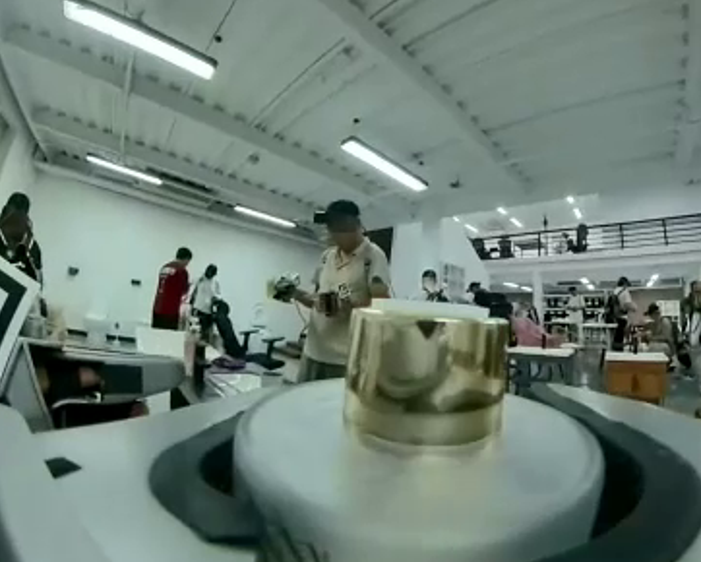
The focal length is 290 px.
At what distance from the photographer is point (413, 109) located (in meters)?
2.147

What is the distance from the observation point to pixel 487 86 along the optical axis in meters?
1.684

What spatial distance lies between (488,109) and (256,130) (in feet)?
7.543

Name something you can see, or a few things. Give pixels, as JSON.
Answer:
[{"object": "container", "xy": [419, 481]}]

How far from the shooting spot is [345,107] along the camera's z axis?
2284 mm

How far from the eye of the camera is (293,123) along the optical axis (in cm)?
263.8

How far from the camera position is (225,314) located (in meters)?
2.776

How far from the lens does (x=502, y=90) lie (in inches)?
66.01

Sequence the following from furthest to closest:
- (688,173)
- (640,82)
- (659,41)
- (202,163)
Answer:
(202,163)
(688,173)
(640,82)
(659,41)

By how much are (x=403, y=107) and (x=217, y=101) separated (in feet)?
5.746

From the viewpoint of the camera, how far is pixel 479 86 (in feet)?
5.586

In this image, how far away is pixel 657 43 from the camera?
0.768 m

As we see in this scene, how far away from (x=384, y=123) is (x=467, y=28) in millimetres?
1230

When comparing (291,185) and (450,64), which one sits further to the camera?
(291,185)

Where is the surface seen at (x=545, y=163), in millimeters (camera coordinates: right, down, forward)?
(2057, -1243, 2497)

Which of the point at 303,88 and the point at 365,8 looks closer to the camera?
the point at 365,8

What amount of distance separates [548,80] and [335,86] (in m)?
1.637

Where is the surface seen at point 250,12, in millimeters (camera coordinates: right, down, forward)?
(-733, -1632, 1405)
